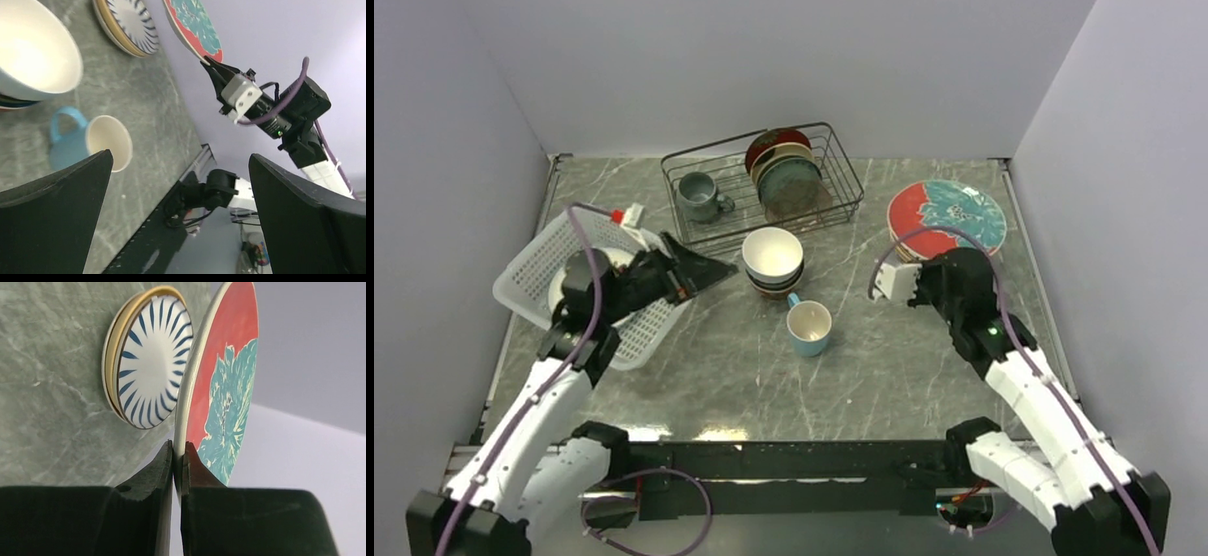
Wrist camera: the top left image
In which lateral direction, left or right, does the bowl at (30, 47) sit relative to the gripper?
left
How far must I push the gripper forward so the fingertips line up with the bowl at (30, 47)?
15.6 centimeters
